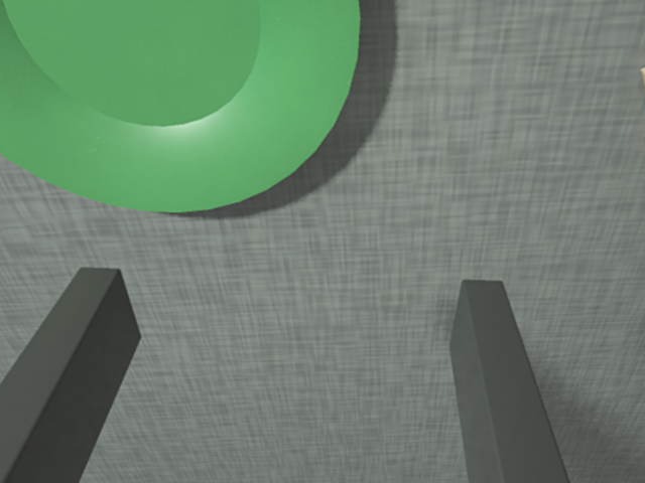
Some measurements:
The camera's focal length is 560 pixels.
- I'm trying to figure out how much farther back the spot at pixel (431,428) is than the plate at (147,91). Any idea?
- 14.2 cm more distance.
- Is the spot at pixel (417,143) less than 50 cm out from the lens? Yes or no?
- yes
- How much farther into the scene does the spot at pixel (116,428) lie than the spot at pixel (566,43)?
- Depth difference is 15.8 cm.
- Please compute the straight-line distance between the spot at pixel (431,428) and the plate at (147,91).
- Around 25.5 cm, point to point.
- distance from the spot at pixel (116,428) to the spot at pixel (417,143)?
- Looks like 25.7 cm.
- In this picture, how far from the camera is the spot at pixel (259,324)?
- I'd say 28.4 cm.
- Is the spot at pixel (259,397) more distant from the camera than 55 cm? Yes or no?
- no
